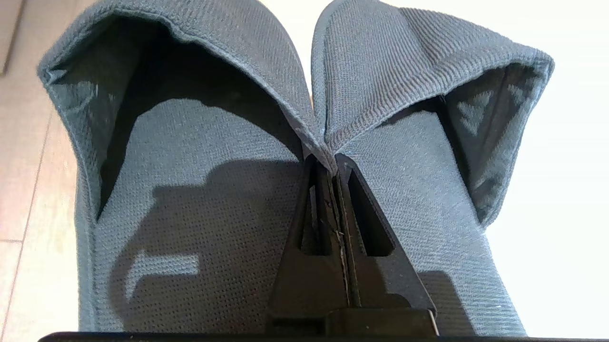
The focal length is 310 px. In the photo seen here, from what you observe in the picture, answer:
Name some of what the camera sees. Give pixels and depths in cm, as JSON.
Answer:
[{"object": "slippers", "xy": [200, 189], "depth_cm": 12.0}]

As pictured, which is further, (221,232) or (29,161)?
(29,161)

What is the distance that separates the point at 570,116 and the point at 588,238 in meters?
0.167

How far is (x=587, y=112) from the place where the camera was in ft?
1.389

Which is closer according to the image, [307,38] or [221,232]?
[221,232]

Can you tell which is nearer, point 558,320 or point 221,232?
point 221,232

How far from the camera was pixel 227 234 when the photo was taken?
11.3 centimetres

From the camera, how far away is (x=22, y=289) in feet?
1.334

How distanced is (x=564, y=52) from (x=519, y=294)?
350 millimetres

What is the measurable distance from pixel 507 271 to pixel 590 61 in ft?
1.077

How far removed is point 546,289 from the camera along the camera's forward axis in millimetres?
379

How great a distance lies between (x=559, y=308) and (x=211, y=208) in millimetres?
461

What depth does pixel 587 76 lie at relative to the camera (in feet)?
1.422

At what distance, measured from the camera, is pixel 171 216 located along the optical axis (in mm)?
114

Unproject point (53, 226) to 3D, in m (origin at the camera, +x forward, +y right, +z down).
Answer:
(0.422, -0.352, 0.078)

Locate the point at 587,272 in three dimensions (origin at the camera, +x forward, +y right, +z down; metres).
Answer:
(0.382, 0.355, 0.129)

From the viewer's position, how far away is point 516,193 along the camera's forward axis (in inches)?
15.95

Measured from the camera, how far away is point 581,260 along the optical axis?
0.385 metres
